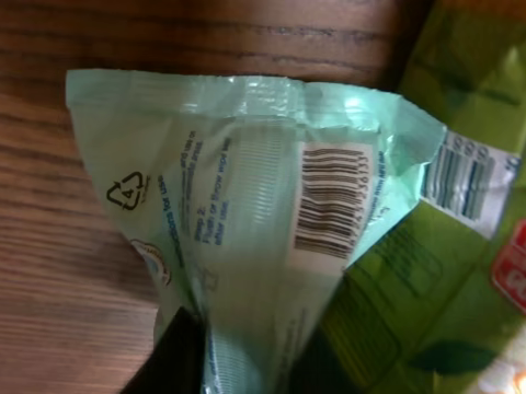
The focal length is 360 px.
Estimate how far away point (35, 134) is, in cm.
9.0
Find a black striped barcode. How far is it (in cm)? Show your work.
Pixel: (335, 173)
Opposite edges: (327, 254), (338, 148)
Apparent size = √((338 - 327)² + (254 - 148)²) = 107 px
Physical size ≈ 2.3 cm
Depth = focal length × physical size / apparent size = 360 × 2.3 / 107 = 7.7 cm
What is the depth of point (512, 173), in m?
0.055
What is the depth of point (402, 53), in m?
0.083
